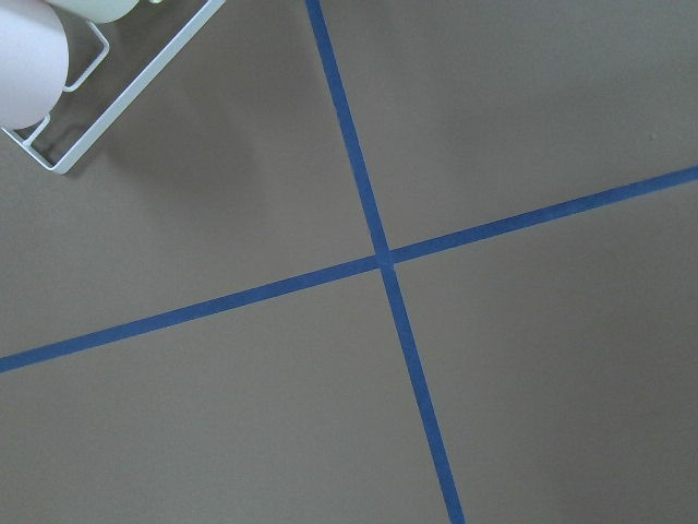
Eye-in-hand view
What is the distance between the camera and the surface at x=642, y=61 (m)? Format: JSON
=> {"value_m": 0.357}
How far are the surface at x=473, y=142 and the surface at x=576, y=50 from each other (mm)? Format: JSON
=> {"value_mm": 98}
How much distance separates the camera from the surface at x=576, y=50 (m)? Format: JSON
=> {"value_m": 0.358}
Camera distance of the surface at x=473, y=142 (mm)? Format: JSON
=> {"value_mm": 357}
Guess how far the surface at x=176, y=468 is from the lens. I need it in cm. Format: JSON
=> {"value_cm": 35.4}
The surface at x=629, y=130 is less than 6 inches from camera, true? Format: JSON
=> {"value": false}
